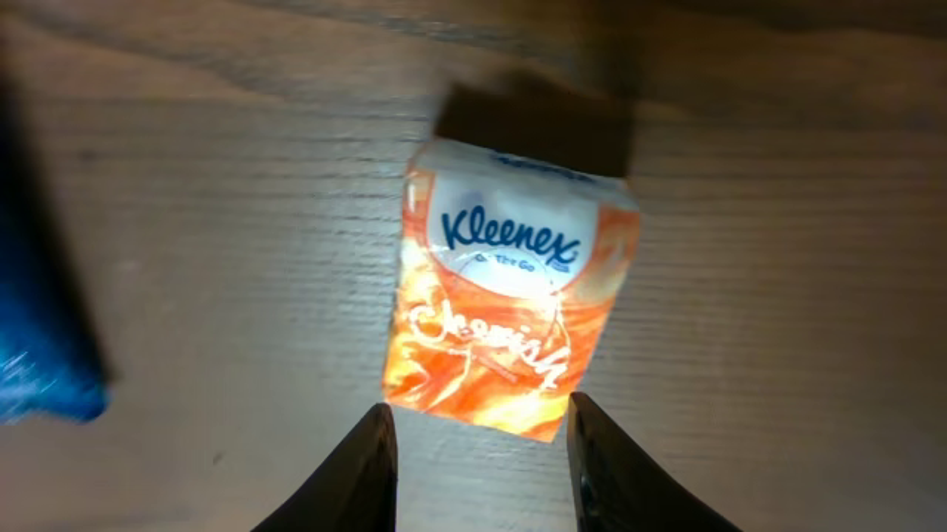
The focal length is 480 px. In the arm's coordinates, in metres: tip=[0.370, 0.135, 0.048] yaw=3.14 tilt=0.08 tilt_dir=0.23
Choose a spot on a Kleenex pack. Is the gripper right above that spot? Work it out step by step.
Kleenex pack: pixel (509, 288)
Spot straight below the gripper: (477, 358)
Error right in the image ≈ 0.007 m
Error up in the image ≈ 0.020 m
Image right, in the arm's axes = (cos(yaw), sin(yaw)) = (cos(3.14), sin(3.14)) = (-1.000, 0.002)
Image up, in the arm's axes = (-sin(yaw), cos(yaw)) = (-0.002, -1.000)
Move = error right · image right + error up · image up = 0.007 · (-1.000, 0.002) + 0.020 · (-0.002, -1.000) = (-0.007, -0.020) m
Target = tip + move = (0.370, 0.135) + (-0.007, -0.020) = (0.363, 0.115) m
Distance to move = √((-0.007)² + (-0.020)²) = 0.021 m
Lined up (within 0.02 m)? 0.021 ≥ 0.02, so no
